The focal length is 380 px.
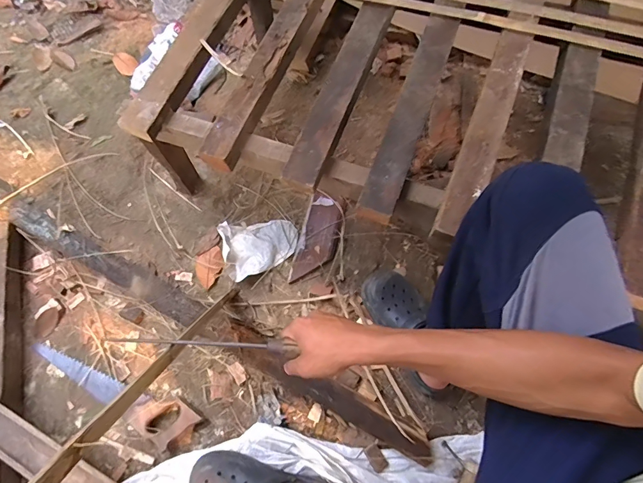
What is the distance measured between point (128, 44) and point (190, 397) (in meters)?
1.04

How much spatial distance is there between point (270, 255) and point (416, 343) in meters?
0.54

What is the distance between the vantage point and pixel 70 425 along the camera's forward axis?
0.81 metres

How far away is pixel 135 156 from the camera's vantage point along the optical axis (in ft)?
3.39

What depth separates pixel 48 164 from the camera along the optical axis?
102.3 cm

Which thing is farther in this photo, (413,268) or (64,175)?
(64,175)

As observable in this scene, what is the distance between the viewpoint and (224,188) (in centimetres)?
99.1

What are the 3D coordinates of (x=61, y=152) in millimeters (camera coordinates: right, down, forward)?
(-707, -242, 1030)

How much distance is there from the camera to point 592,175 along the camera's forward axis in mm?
1010

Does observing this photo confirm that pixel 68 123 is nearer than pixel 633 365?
No

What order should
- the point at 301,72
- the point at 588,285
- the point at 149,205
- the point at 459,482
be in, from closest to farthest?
the point at 588,285, the point at 459,482, the point at 149,205, the point at 301,72

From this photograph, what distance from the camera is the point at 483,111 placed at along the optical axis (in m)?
0.66

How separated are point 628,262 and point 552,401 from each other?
0.33m

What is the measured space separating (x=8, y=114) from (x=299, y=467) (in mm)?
1205

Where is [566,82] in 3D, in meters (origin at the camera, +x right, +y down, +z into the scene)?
(0.423, -0.274, 0.672)

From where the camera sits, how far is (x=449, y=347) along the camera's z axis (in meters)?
0.40

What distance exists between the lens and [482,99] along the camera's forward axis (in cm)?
67.1

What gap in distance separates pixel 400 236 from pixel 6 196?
3.246 ft

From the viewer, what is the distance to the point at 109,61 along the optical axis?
3.756 ft

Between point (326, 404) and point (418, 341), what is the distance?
43.4 centimetres

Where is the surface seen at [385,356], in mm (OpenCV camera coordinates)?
(69, 124, 416)

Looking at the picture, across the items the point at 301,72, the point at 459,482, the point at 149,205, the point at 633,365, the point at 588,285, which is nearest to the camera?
the point at 633,365
